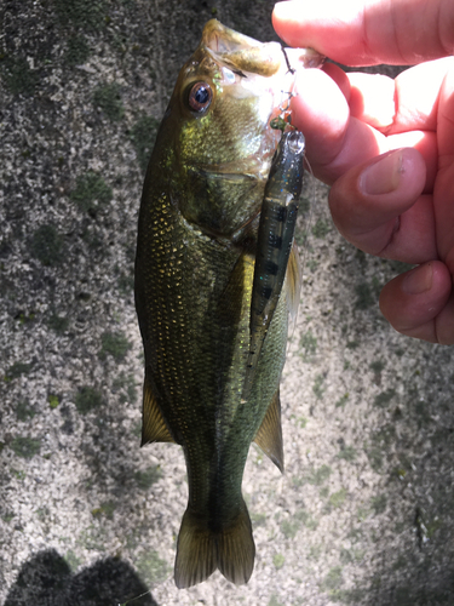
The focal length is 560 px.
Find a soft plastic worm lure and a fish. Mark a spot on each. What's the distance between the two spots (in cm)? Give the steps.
Soft plastic worm lure: at (274, 240), depth ≈ 16.5 cm
Fish: at (222, 281), depth ≈ 19.0 cm
Difference in the image plane ≈ 1.9 cm
Depth difference = 19.0 - 16.5 = 2.5 cm
Distance = √(difference in the image plane² + depth difference²) = √(1.9² + 2.5²) = 3.1 cm
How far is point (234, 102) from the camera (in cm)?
18.5
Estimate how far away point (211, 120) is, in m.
0.187
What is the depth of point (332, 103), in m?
0.192
